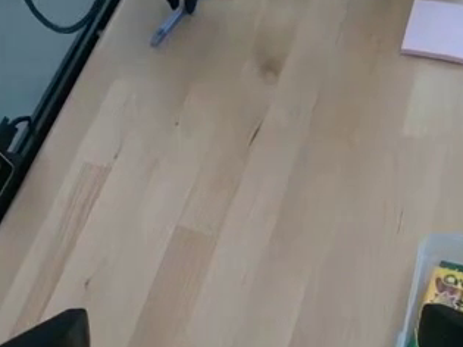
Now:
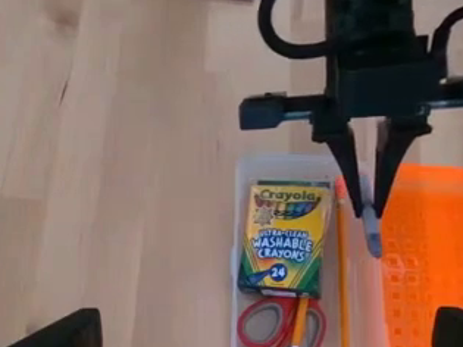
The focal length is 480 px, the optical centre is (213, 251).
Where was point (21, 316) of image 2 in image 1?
[172, 346]
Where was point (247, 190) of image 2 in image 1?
[429, 270]
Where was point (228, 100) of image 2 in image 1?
[422, 168]
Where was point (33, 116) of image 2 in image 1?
[222, 155]
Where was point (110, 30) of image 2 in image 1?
[312, 81]
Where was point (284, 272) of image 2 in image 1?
out of view
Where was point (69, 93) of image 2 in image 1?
[260, 138]
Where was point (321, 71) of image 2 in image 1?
out of view
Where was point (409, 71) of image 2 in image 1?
moved
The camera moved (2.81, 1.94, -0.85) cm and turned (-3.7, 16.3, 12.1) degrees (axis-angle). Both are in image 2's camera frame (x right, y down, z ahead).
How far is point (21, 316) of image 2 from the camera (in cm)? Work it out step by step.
Match in image 1: (172, 346)
Lens distortion: small
Corrected for the turn = (172, 346) rotated by (3.7, -16.3, -12.1) degrees = (49, 341)
Parallax in x = 49 - 21 = 28 px
Pixels from centre = 49 - 213 = -164 px
Depth = (focal length × move right - pixels from centre × move ahead) / parallax = (480 × 2.81 - (-164) × (-0.85)) / 28 = (1348.8 - 139.4) / 28 = 1209.4 / 28 = 43.2 cm
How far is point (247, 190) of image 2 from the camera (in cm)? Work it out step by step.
Match in image 1: (429, 270)
Lens distortion: small
Corrected for the turn = (429, 270) rotated by (3.7, -16.3, -12.1) degrees = (277, 210)
Parallax in x = 277 - 247 = 30 px
Pixels from centre = 277 - 213 = 64 px
Depth = (focal length × move right - pixels from centre × move ahead) / parallax = (480 × 2.81 - 64 × (-0.85)) / 30 = (1348.8 - (-54.4)) / 30 = 1403.2 / 30 = 46.8 cm
